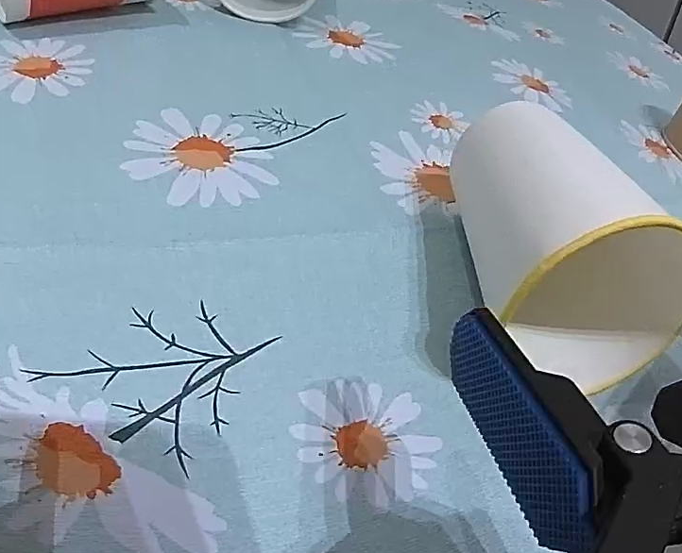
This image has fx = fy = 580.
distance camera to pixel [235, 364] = 16.2 centimetres
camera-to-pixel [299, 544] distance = 13.2 centimetres
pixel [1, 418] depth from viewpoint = 12.7 centimetres
